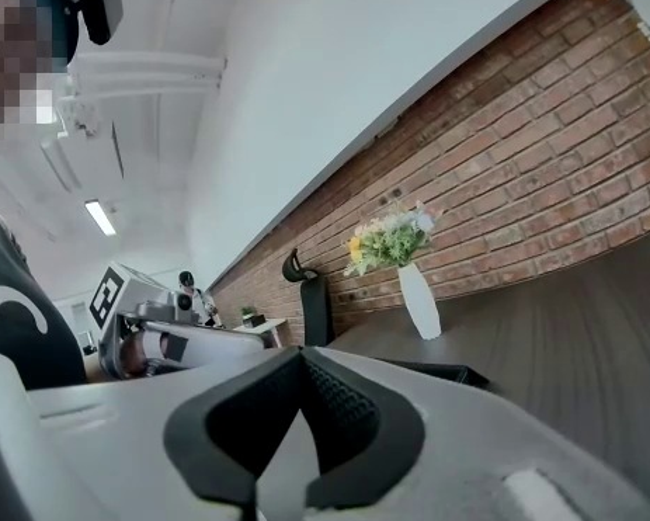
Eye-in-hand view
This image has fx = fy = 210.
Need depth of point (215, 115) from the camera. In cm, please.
160cm.

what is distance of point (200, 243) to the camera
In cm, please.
327cm.

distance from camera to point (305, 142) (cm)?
90cm.

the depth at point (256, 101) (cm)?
109cm.

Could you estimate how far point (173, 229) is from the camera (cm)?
394cm.

